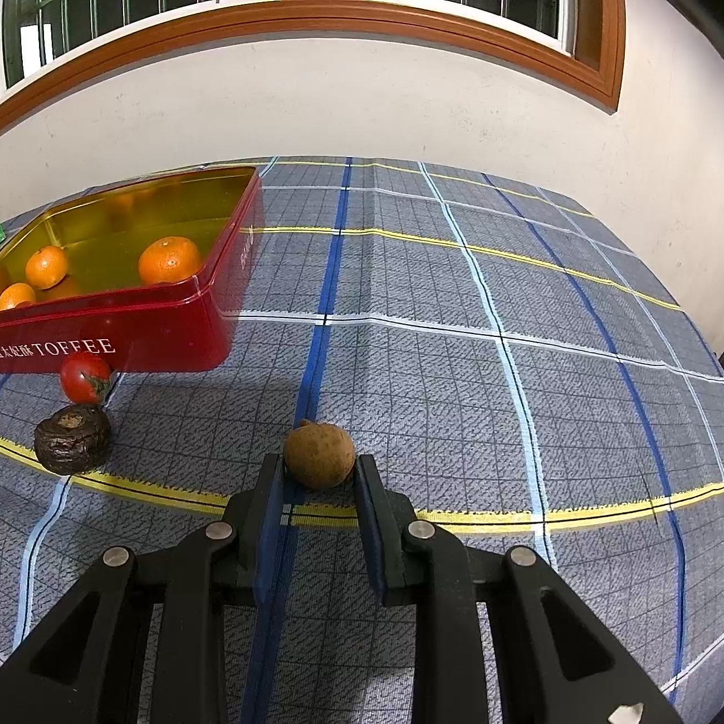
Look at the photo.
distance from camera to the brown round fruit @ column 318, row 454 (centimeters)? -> about 11.2 centimeters
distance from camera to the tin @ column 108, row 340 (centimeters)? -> about 14.6 centimeters
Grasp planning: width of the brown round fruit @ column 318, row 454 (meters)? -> about 0.025 meters
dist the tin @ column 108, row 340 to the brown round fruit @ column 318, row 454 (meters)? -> about 0.117 meters
